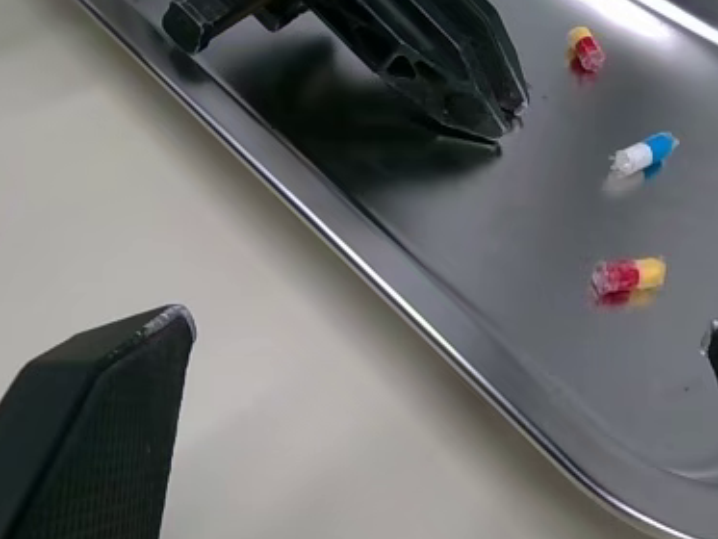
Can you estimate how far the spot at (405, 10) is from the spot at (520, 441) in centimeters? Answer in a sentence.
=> The actual distance between the spot at (520, 441) and the spot at (405, 10) is close to 12.5 centimeters.
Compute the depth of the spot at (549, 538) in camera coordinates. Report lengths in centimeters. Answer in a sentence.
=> Seen from the camera, the spot at (549, 538) lies at a depth of 14.6 centimeters.
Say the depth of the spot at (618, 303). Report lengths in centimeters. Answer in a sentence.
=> The spot at (618, 303) appears at a camera distance of 18.8 centimeters.
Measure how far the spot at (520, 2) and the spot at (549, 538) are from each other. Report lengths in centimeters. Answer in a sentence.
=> The direct distance between the spot at (520, 2) and the spot at (549, 538) works out to 20.3 centimeters.
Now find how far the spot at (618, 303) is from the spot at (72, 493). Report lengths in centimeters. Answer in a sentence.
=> The estimated distance from the spot at (618, 303) to the spot at (72, 493) is 15.2 centimeters.
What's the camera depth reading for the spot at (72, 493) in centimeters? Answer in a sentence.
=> From the lens, the spot at (72, 493) is about 6.7 centimeters away.
